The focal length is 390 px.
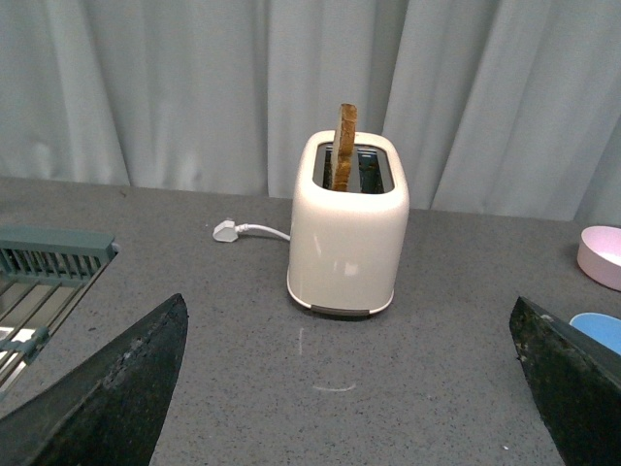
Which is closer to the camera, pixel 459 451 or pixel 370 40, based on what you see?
pixel 459 451

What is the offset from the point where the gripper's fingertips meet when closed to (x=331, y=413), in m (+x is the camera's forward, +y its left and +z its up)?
(0.271, -0.010, -0.150)

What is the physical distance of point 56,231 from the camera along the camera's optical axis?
59.1 centimetres

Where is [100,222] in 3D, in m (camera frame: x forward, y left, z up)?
(0.637, 0.347, 0.026)

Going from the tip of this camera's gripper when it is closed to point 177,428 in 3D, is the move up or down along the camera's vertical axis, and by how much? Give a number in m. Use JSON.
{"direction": "down", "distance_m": 0.155}

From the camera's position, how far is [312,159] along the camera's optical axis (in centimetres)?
47.0

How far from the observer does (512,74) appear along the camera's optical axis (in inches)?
22.08

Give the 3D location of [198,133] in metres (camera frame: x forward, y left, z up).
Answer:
(0.677, 0.196, 0.184)

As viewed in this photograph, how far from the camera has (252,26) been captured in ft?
1.907

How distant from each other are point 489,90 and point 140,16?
1.761 feet

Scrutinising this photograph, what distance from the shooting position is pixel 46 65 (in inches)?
24.84

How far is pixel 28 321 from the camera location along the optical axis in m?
0.509

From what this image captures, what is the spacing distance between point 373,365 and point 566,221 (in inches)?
20.66

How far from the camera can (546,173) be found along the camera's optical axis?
2.144ft

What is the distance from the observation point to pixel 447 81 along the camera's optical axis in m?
0.595

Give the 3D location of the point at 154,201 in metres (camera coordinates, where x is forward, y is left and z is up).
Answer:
(0.702, 0.282, 0.068)

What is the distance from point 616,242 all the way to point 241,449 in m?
0.634

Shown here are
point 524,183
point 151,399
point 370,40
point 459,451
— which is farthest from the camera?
point 524,183

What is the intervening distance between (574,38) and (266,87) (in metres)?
0.455

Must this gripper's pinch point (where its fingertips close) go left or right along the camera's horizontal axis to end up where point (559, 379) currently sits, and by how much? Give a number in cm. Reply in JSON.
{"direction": "right", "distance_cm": 4.3}

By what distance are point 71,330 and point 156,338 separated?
0.445 m

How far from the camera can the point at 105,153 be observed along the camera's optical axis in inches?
27.66

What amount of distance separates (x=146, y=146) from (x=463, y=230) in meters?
0.588

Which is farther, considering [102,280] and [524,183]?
[524,183]

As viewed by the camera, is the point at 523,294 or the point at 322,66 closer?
the point at 523,294

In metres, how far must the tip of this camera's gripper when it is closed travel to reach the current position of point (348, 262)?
0.320

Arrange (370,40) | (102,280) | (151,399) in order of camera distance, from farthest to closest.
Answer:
(370,40)
(102,280)
(151,399)
